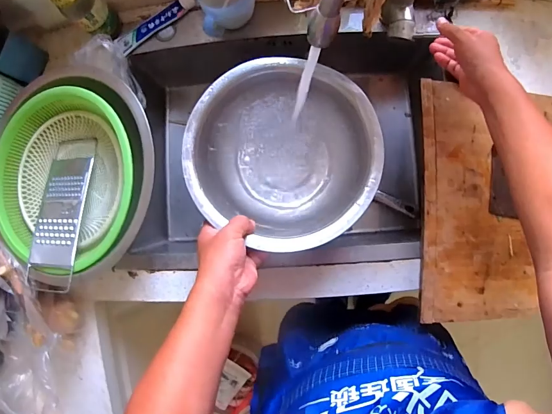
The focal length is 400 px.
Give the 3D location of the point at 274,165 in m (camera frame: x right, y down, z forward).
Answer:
(-0.003, -0.060, 0.577)

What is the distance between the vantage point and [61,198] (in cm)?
59.2

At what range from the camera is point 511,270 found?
553 millimetres

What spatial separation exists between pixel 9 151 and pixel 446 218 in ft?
2.404

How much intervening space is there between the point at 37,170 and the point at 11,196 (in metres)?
0.068

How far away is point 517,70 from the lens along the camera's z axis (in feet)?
1.913

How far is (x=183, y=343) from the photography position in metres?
0.412

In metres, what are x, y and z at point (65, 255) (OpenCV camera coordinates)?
(-0.328, 0.076, 0.552)

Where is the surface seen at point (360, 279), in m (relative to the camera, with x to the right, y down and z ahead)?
(0.132, 0.113, 0.604)

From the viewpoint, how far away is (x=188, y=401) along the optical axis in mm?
385

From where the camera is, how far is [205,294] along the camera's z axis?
43.9 centimetres

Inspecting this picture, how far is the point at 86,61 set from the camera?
0.575 metres

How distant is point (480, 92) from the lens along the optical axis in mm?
402

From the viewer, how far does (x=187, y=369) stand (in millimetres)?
402
